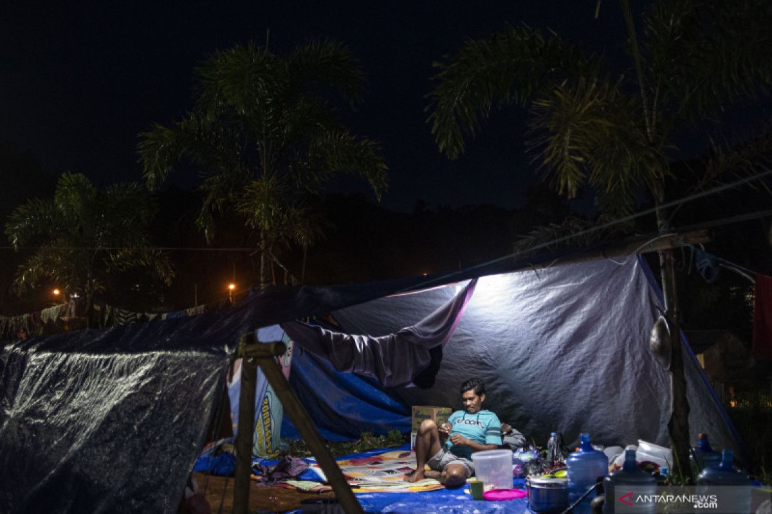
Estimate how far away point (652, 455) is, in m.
6.695
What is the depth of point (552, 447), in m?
7.469
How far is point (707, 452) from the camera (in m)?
5.402
